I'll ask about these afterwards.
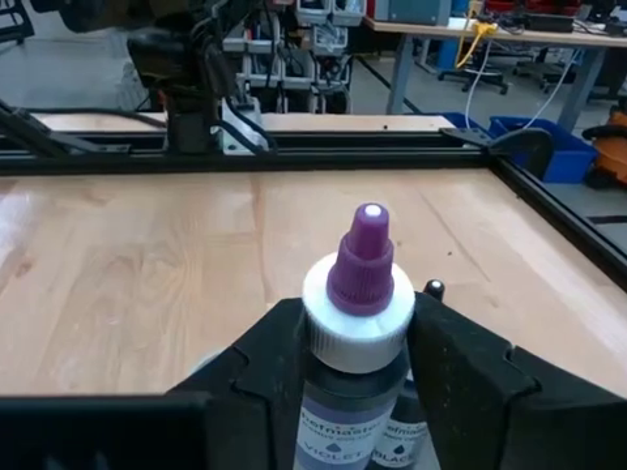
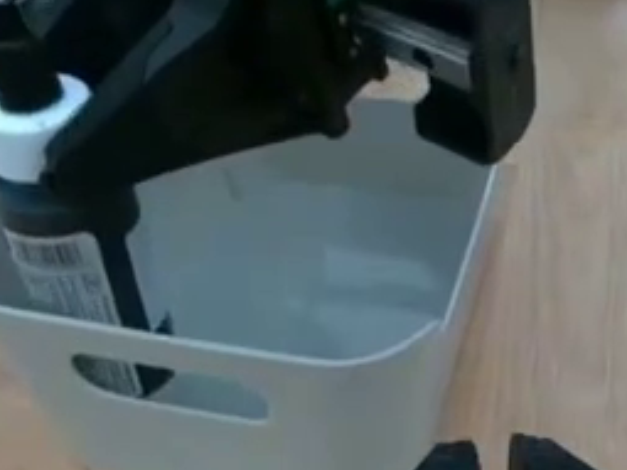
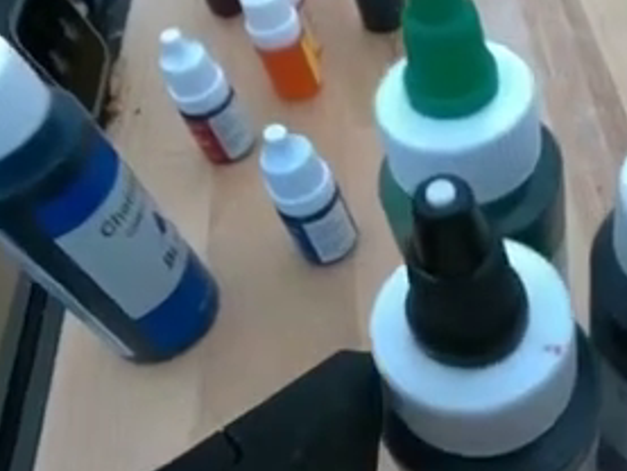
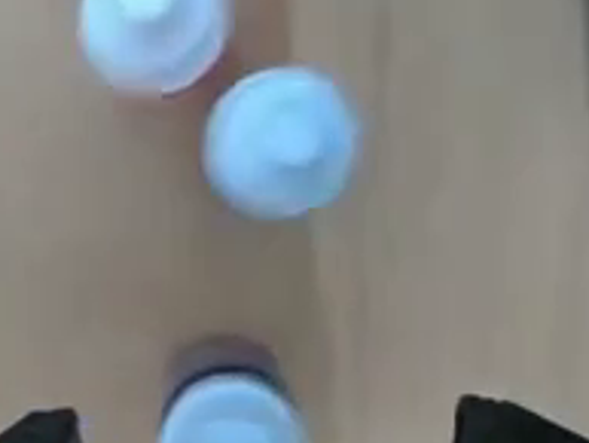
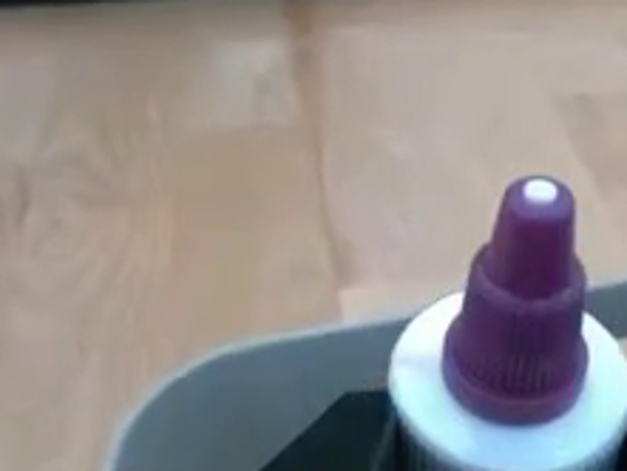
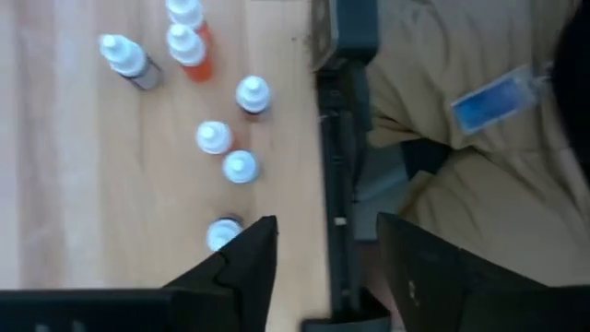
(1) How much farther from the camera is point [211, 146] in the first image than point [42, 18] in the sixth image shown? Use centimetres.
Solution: 28.2
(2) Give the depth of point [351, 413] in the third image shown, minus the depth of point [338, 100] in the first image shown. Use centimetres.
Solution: -199.8
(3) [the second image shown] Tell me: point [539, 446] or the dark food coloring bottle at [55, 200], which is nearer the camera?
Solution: point [539, 446]
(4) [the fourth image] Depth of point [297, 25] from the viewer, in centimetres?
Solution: 15.0
